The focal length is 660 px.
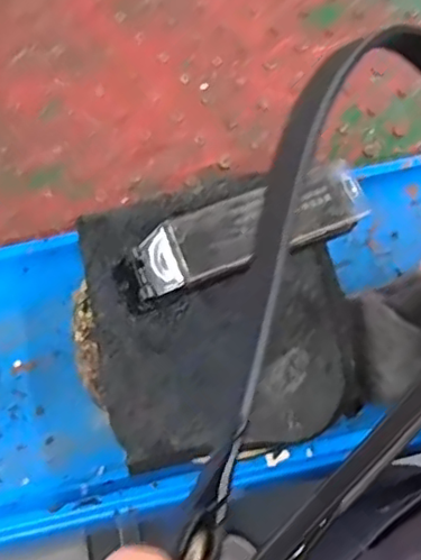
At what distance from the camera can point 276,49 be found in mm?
586

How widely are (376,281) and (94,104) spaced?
0.282 meters

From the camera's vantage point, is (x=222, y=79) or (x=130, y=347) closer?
(x=130, y=347)

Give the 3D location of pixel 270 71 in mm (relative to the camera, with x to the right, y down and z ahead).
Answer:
(52, -180, 579)

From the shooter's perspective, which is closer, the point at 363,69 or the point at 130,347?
the point at 130,347

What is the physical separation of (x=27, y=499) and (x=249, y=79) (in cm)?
37.9

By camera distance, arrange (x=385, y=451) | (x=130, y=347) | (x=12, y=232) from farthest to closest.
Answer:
(x=12, y=232), (x=130, y=347), (x=385, y=451)

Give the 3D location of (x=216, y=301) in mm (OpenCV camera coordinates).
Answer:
(4, 14, 416)

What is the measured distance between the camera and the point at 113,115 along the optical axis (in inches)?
22.59

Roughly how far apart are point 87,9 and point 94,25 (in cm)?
1.9

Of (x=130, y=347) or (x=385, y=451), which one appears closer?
(x=385, y=451)

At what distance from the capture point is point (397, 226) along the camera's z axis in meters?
0.496

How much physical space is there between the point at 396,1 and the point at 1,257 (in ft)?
1.309

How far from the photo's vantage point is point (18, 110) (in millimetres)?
583

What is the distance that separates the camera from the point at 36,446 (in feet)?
1.533

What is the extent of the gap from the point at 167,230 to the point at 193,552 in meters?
0.307

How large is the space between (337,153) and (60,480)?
329 mm

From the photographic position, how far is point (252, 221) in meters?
0.414

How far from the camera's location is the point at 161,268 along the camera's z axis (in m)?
0.417

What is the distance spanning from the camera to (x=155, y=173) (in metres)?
0.552

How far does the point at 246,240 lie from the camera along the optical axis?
16.02 inches

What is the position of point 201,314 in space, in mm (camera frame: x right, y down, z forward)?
(-5, 22, 415)

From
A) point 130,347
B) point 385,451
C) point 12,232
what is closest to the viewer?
point 385,451
